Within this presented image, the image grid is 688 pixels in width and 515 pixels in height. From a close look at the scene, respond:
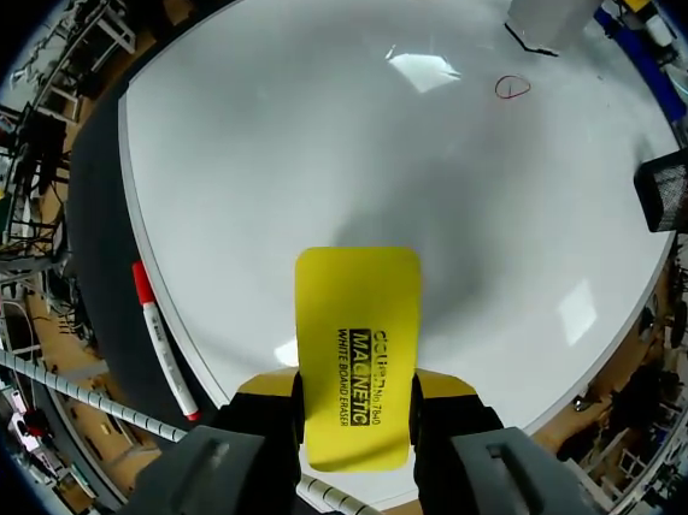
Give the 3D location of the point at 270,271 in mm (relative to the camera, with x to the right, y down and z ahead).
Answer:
(-48, 9, 161)

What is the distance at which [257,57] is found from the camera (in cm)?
16.9

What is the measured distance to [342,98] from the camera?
0.160m

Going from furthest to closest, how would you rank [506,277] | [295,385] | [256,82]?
[256,82]
[506,277]
[295,385]

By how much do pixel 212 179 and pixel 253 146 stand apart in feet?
0.131

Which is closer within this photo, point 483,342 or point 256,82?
point 483,342

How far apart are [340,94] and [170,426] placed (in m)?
0.340

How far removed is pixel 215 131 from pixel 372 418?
219mm

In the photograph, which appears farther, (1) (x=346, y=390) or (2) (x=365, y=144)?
(2) (x=365, y=144)

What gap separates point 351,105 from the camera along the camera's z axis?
159 millimetres

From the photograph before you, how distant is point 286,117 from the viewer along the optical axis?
163mm

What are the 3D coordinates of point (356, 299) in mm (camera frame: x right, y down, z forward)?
(4, 14, 86)

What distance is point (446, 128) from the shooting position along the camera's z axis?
0.499 feet

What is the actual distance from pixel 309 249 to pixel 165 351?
0.181 metres

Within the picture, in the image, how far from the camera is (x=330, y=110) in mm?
160

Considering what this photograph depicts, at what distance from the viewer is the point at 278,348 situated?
15.9 cm

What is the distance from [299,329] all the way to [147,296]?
175 mm

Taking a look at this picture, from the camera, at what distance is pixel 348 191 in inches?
6.19

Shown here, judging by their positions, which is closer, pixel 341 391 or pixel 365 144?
pixel 341 391

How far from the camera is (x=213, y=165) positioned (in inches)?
6.60

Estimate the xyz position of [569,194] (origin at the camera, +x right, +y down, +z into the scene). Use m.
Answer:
(0.182, -0.053, 0.141)

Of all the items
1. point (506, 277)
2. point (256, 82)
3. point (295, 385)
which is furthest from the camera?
point (256, 82)

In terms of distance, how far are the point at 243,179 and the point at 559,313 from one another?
0.846 ft
